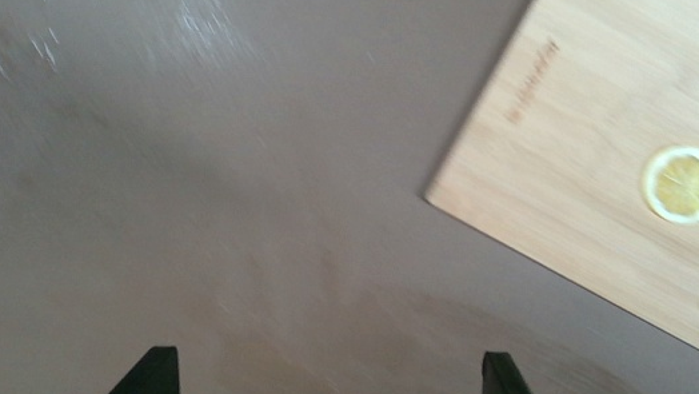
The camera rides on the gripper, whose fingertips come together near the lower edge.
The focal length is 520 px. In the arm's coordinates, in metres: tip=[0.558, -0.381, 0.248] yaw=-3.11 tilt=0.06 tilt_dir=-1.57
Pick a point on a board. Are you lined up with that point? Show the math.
Board: at (624, 64)
Going straight down, the gripper lands at: (352, 250)
Error right in the image ≈ 0.213 m
Error up in the image ≈ 0.141 m
Image right, in the arm's axes = (cos(yaw), sin(yaw)) = (cos(-3.11), sin(-3.11)) = (-1.000, -0.032)
Image up, in the arm's axes = (-sin(yaw), cos(yaw)) = (0.032, -1.000)
Move = error right · image right + error up · image up = 0.213 · (-1.000, -0.032) + 0.141 · (0.032, -1.000) = (-0.208, -0.148) m
New position = tip + move = (0.558, -0.381) + (-0.208, -0.148) = (0.350, -0.529) m
Distance to move = √((-0.208)² + (-0.148)²) = 0.255 m
Lined up (within 0.02 m)? 0.255 ≥ 0.02, so no
